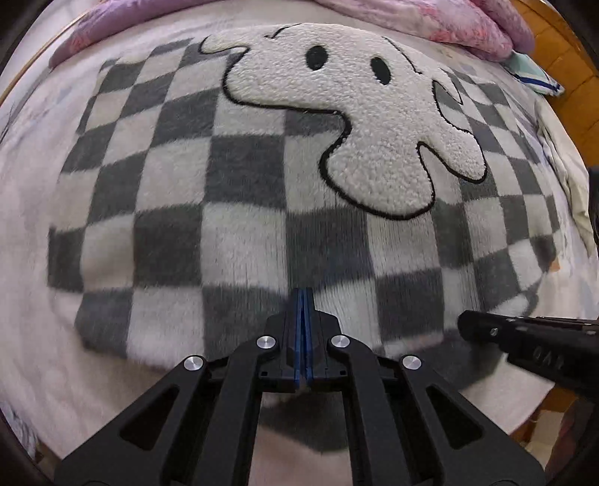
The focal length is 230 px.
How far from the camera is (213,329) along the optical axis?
4.27 inches

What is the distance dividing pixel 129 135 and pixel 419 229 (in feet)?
0.722

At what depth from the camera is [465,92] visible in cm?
18.2

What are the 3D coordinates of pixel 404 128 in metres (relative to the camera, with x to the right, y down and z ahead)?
(0.075, -0.080, 0.139)

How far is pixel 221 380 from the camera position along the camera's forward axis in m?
0.064

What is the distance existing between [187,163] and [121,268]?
0.257ft

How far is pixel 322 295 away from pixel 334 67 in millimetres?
166

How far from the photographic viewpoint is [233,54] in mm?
145

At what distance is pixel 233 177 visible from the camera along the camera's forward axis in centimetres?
12.6

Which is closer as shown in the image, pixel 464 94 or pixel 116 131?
pixel 116 131

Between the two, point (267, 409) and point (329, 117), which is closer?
point (267, 409)

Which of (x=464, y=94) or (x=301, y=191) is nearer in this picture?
(x=301, y=191)

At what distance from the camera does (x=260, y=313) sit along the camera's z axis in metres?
0.112

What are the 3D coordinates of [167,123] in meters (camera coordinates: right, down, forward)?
(-0.097, -0.085, 0.131)

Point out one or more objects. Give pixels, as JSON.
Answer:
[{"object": "purple quilt", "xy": [124, 22]}, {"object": "bed", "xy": [26, 209]}]

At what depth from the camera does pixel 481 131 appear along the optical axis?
164mm

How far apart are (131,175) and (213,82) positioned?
9.4 centimetres

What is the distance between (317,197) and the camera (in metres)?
0.128
